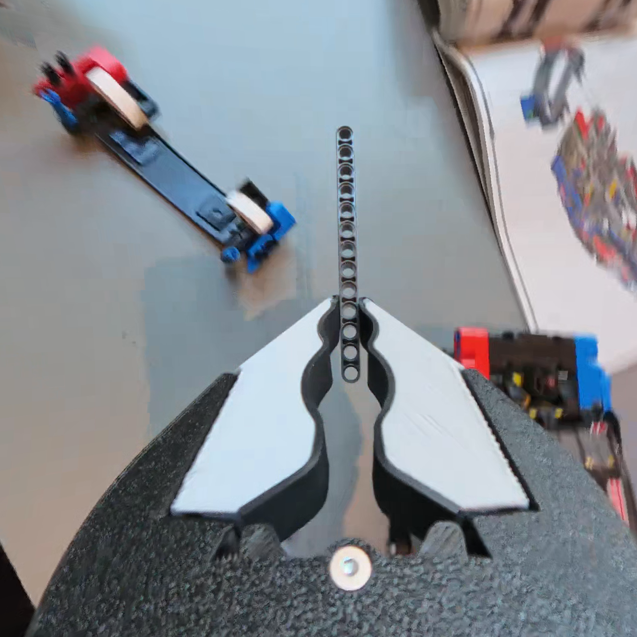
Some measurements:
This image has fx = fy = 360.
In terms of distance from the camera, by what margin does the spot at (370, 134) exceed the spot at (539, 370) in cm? 7
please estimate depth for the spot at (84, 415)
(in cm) 18
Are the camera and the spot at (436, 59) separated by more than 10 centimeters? yes
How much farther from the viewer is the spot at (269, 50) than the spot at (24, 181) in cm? 4
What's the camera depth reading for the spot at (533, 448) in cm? 7
